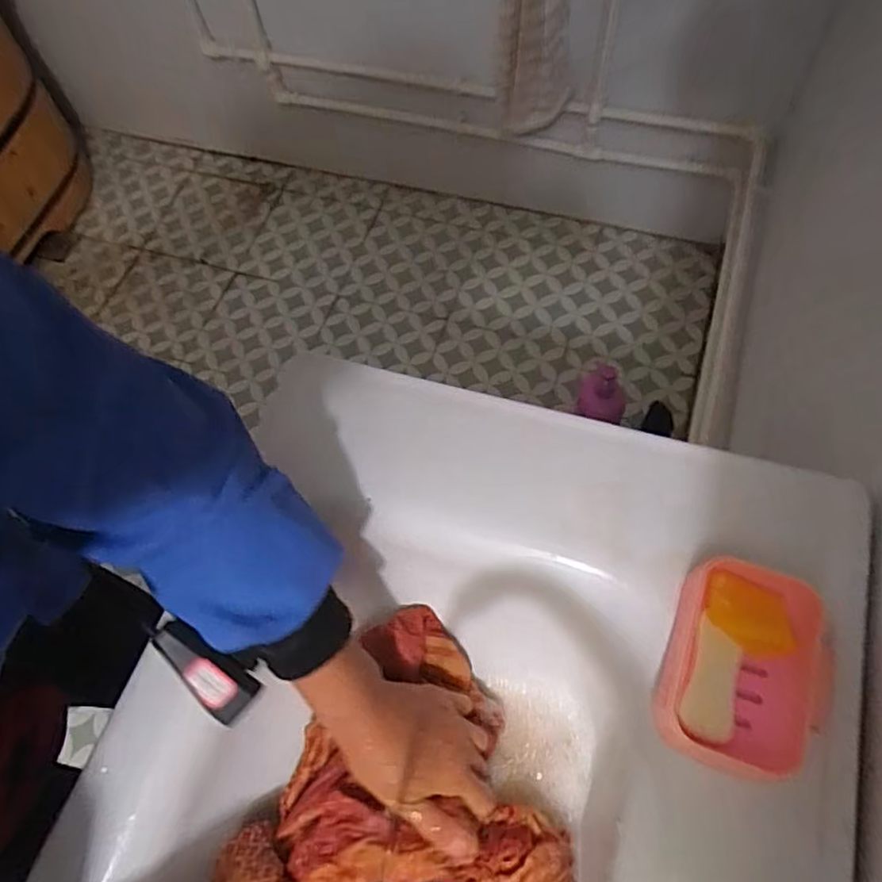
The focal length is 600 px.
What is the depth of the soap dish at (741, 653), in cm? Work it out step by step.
Edges: (769, 568), (715, 767)
True size ~ 13.1 cm
Size in pixels = sqrt((769 - 715)**2 + (767 - 568)**2) = 206 px
Distance from the camera = focal length * true size / size in pixels = 600 * 13.1 / 206 = 38.2 cm
